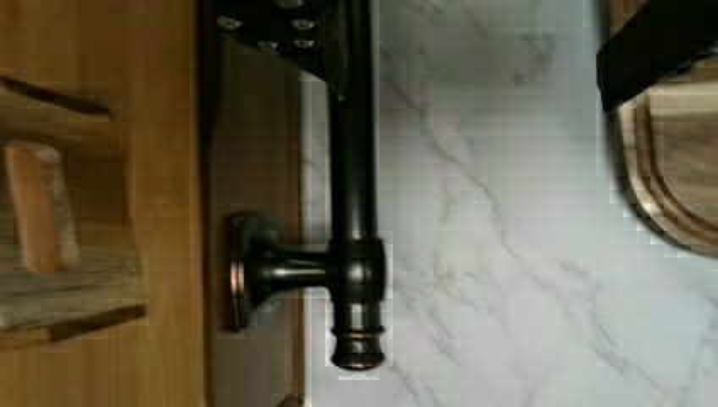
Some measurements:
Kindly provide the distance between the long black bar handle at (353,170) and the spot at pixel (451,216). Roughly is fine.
Best guess: 9 cm.
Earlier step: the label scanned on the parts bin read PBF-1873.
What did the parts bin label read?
PBF-1873
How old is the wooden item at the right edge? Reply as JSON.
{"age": null, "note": "can't tell from the photo"}
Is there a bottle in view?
No, there isn't.
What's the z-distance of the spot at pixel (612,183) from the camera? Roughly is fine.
Approximately 29 cm.
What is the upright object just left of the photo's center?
It is a dark metal bar handle with a rounded, ridged end.
